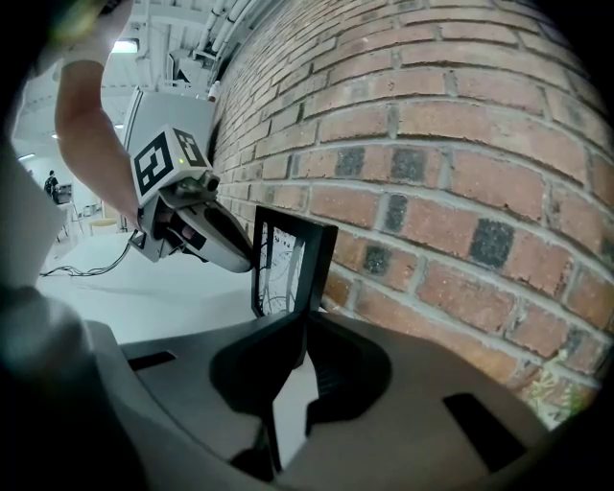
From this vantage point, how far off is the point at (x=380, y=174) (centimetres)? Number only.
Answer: 15.4
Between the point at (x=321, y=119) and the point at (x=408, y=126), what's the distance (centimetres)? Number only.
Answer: 14.3
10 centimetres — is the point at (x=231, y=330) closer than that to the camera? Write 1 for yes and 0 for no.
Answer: 1
